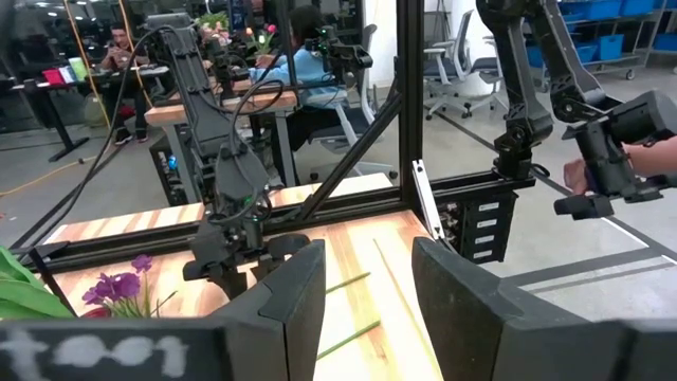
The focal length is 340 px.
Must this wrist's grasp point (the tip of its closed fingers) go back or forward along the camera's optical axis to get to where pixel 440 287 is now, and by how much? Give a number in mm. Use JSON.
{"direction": "back", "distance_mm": 27}

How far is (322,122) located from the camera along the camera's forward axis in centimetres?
213.3

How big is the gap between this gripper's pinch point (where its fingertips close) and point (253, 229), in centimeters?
38.2

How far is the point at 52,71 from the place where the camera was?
3.41m

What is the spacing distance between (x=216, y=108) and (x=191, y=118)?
0.120ft

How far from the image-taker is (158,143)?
95.70 inches

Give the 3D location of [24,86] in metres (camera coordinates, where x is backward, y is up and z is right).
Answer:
(-3.433, 1.088, -3.194)

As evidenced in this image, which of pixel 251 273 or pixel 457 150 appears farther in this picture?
pixel 457 150

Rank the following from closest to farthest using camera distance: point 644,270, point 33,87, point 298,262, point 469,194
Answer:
point 298,262
point 469,194
point 644,270
point 33,87

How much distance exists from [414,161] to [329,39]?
1.44m

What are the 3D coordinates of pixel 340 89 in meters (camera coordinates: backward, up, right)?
(-1.977, 0.602, -0.003)

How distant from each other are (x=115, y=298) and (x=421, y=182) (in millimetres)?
538

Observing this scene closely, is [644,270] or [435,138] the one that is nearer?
[644,270]

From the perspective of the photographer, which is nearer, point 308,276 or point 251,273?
point 308,276

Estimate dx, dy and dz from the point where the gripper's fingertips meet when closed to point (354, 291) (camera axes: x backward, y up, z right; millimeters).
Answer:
(-412, -130, 12)

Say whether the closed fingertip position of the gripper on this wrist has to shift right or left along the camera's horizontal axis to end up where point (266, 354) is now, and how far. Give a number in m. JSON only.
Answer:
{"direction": "left", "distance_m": 0.021}

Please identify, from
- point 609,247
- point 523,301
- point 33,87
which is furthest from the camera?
point 33,87

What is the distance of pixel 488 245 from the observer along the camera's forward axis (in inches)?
30.90

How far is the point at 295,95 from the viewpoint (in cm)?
183.2

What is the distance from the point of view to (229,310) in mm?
63

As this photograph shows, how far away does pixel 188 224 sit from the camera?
27.65 inches

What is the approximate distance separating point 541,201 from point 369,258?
2157 mm

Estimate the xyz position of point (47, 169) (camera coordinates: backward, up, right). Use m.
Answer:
(-3.436, 0.243, -2.977)

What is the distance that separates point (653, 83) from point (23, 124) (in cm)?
780.5

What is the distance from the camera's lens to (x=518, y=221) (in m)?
2.13

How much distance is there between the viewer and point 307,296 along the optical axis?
0.07 m

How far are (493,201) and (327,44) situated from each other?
1461 millimetres
